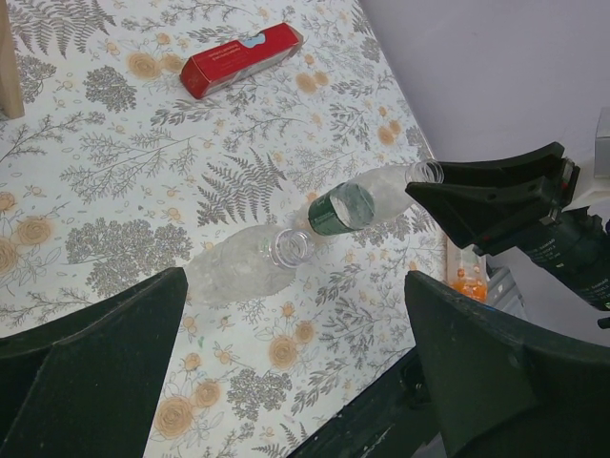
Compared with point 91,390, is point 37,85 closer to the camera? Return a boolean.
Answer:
False
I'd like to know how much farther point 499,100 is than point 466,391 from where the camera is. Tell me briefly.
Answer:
58.7 centimeters more distance.
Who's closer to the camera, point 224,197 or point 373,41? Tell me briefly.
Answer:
Point 224,197 is closer.
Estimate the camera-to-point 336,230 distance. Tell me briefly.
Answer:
Maybe 48.5 centimeters.
